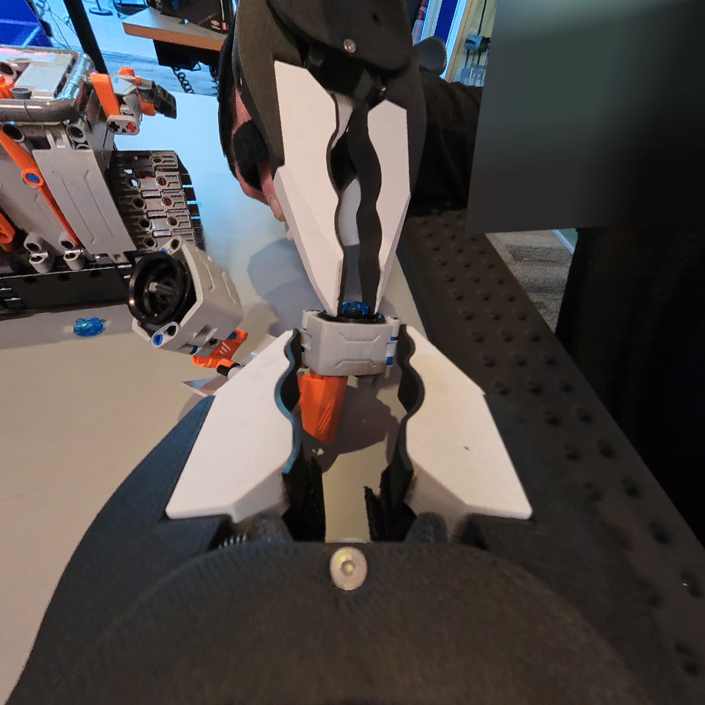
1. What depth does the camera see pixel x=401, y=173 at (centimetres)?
Pixel x=401, y=173 sits about 14.9 cm away.
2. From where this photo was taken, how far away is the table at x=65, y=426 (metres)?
It's 0.164 m away.
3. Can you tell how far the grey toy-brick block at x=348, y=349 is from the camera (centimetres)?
Around 13.4 cm.
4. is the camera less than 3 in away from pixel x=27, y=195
no
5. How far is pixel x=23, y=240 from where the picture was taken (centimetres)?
17.9 cm from the camera.
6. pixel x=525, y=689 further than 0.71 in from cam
yes
